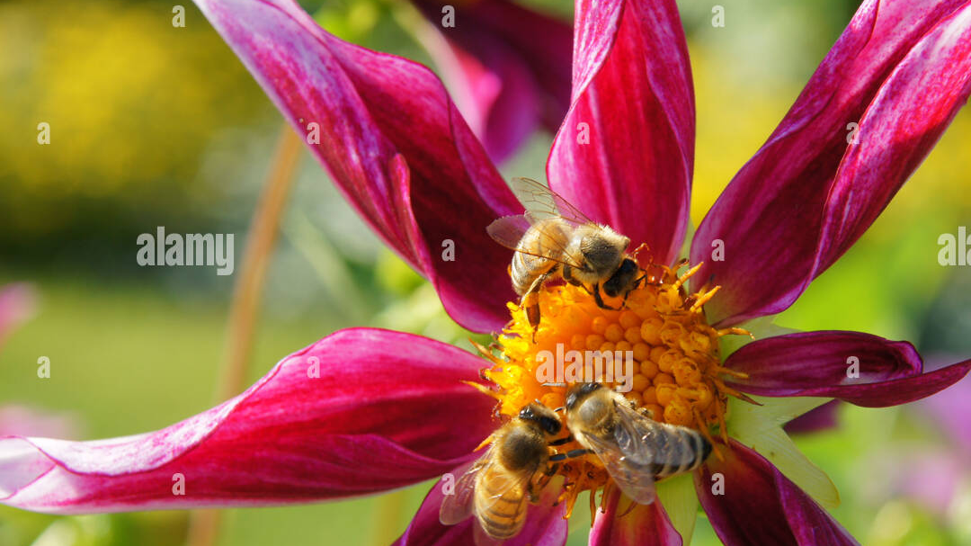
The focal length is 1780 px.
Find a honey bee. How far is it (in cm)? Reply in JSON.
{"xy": [562, 249], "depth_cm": 14.5}
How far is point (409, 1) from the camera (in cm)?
18.1
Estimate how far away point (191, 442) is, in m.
0.134
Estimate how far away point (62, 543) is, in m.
0.179
